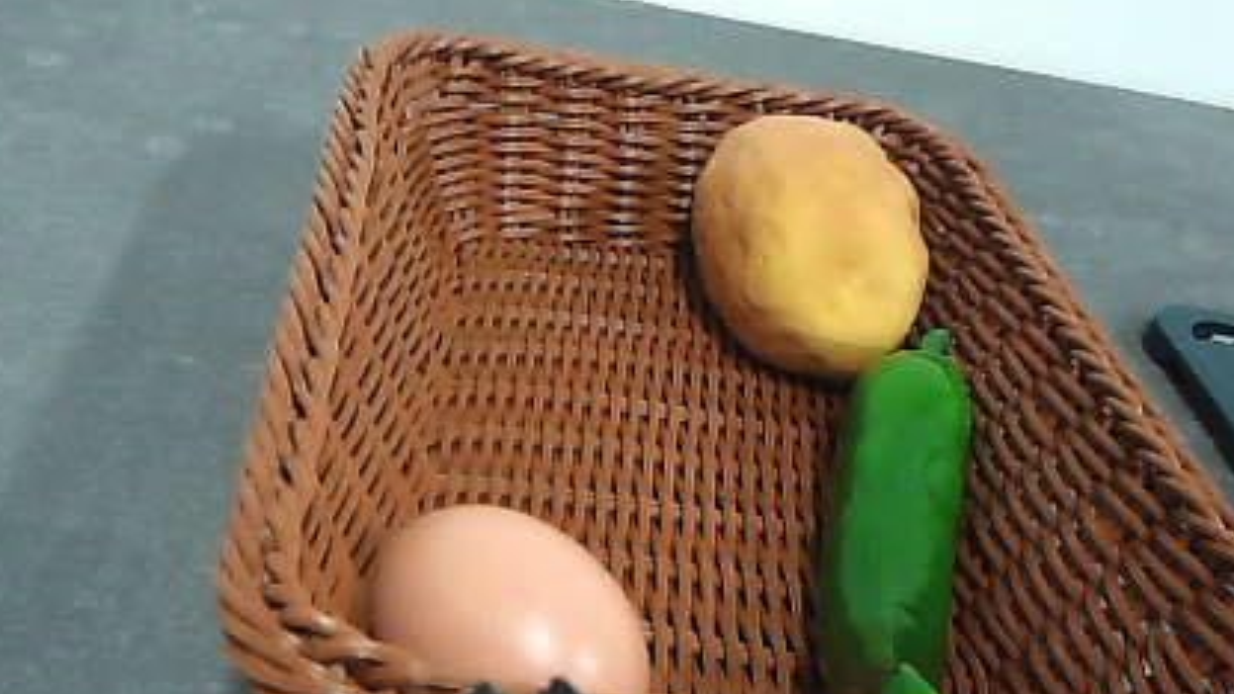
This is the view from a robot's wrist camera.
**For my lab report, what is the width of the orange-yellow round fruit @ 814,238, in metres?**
0.066

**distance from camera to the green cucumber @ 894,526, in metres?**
0.299

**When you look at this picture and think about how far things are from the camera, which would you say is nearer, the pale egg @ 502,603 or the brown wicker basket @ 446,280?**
pale egg

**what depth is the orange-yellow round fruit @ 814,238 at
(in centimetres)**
36.7

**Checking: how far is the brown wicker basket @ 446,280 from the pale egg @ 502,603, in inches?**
7.1

